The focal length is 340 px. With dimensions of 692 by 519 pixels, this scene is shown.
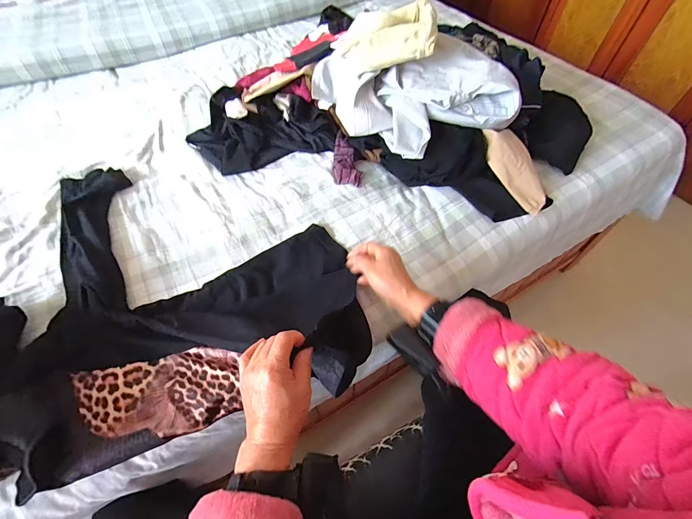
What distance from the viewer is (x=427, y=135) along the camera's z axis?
66.1 centimetres

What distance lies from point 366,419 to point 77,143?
1519 mm

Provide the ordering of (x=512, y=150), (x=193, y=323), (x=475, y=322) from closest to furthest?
(x=475, y=322)
(x=193, y=323)
(x=512, y=150)

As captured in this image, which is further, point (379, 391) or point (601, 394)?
point (379, 391)

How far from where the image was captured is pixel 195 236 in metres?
0.649

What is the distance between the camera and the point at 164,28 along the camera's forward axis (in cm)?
110.9

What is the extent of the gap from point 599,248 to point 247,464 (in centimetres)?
176.9

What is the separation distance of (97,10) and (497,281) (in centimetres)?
159.6

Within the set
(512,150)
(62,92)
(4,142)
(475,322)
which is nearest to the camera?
(475,322)

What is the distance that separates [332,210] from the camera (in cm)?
68.0

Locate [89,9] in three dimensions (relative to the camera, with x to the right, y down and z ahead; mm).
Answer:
(-903, -884, 1190)

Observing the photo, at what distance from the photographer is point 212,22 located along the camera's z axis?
1.150 meters

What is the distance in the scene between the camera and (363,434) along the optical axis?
5.000 ft

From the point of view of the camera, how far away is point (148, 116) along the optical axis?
902 mm

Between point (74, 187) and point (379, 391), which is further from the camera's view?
point (379, 391)

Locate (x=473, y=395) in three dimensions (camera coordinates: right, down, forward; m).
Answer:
(0.149, 0.158, 0.391)

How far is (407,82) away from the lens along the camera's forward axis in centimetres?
69.6

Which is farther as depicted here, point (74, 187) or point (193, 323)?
point (74, 187)

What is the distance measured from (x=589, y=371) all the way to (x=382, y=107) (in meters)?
0.587

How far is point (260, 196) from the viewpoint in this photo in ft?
2.315

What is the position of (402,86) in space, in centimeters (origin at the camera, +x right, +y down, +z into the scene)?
(11.8, -36.2, 69.7)

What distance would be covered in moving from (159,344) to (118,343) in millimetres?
67

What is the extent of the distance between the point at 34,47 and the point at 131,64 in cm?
25.6
